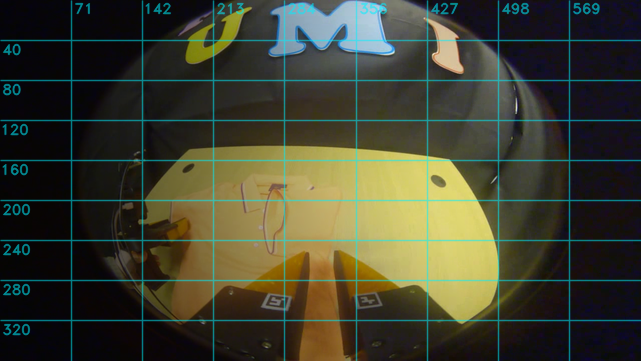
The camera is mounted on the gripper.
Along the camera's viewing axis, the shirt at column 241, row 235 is 274 mm out.
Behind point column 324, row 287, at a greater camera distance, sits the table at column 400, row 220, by 104 mm.
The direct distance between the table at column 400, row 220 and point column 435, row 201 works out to 134 mm.
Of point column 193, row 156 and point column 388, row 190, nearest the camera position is point column 388, row 190.
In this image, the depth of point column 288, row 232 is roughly 282 mm.
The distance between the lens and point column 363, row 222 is 306 mm.
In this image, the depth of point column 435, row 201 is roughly 337 mm.
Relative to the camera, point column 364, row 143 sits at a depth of 516 mm.
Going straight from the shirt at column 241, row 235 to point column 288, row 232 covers 100 mm.
